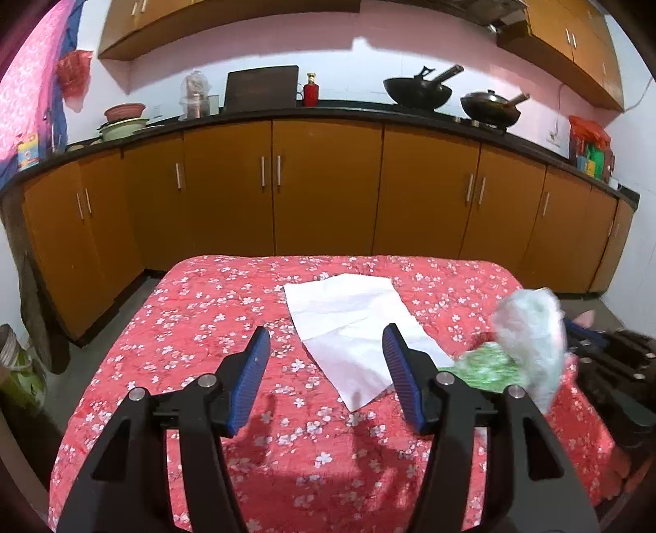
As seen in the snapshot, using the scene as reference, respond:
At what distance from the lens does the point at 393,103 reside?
1.134 metres

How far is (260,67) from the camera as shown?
3.495 feet

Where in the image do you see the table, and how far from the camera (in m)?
(205, 295), 0.277 m

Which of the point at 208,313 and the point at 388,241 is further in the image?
the point at 388,241

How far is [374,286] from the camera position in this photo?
0.997 feet

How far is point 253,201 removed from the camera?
899 mm

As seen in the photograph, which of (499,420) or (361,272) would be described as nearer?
(499,420)

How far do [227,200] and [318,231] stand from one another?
378 mm

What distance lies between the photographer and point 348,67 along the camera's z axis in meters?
1.057

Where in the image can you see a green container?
[17,369]

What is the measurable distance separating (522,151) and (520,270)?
577mm

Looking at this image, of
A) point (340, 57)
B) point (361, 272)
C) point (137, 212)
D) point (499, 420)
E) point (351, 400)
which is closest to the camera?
point (499, 420)

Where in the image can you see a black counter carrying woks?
(437, 118)

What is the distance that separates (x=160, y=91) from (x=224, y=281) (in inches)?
68.70

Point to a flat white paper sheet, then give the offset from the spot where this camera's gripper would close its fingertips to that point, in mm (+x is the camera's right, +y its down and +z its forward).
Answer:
[353,324], offset (25, 21, 106)

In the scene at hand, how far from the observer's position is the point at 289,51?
101.8 centimetres

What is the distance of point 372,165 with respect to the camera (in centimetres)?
81.4

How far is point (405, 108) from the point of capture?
3.062 feet

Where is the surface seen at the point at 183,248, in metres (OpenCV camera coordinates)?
(-0.658, -0.081, 1.019)

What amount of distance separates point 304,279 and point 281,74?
132.0 centimetres

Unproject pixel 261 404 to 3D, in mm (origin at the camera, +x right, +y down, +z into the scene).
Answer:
(-50, 106, 169)
